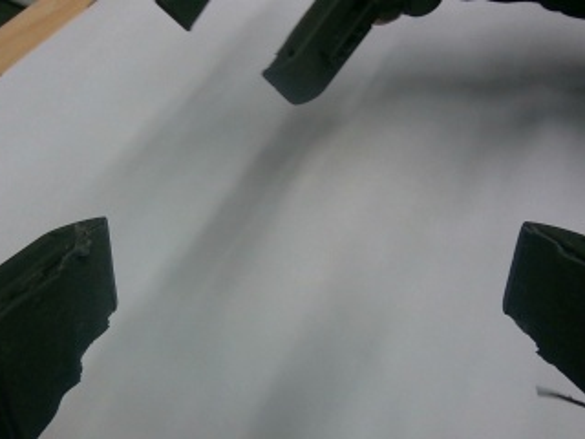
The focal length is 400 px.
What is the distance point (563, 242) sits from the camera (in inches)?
3.07

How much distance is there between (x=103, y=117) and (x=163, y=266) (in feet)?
0.490

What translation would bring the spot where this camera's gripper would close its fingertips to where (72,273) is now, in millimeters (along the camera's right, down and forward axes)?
(-43, 2, -46)

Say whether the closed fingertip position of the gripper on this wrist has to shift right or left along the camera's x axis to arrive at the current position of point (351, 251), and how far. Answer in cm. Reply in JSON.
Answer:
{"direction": "right", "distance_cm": 3.3}

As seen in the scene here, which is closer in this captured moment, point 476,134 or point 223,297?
point 223,297

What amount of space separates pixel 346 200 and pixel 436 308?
0.289ft

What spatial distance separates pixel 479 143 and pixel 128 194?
0.256 meters

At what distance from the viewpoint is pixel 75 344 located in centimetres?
6.9

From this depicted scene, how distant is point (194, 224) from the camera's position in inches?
10.35

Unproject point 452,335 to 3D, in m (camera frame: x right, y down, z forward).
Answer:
(0.089, 0.065, 0.225)

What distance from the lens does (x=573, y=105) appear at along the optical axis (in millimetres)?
314

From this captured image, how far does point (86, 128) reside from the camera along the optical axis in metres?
0.308

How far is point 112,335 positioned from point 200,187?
0.112 m

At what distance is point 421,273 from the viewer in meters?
0.244

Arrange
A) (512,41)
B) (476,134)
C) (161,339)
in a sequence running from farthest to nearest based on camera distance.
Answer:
(512,41) → (476,134) → (161,339)

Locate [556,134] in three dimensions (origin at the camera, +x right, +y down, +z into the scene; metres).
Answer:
(0.193, -0.062, 0.298)

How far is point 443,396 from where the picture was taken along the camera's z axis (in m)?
0.209

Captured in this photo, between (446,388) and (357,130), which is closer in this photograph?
(446,388)

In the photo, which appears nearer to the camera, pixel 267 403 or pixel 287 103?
pixel 267 403

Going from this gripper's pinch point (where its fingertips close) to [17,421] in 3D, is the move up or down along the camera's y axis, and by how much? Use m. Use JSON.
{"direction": "down", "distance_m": 0.022}

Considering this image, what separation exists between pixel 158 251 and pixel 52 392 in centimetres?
19.5

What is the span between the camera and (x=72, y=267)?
6.8cm

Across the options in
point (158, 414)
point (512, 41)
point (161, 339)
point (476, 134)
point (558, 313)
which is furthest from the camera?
point (512, 41)

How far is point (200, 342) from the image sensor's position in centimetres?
22.3

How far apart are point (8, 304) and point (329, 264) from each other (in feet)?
0.667

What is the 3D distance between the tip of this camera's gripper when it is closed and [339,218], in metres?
0.152

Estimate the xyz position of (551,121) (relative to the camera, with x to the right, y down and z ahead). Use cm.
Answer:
(19.3, -7.3, 30.5)
